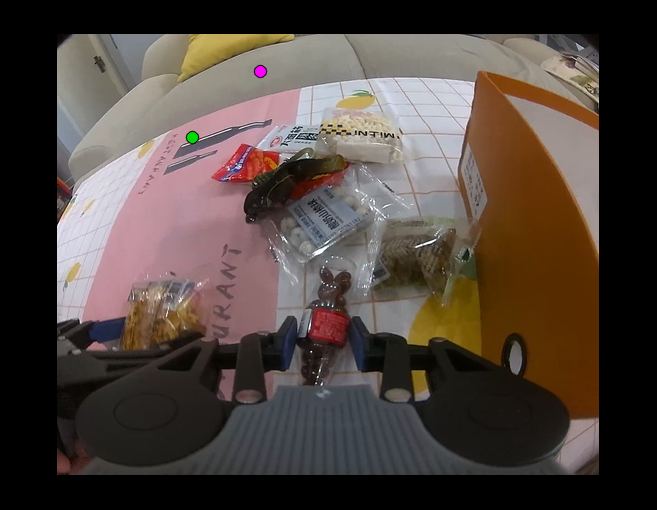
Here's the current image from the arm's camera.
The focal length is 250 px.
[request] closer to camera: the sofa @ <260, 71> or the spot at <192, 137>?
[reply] The spot at <192, 137>
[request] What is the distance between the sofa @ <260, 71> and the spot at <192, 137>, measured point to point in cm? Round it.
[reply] Approx. 27 centimetres
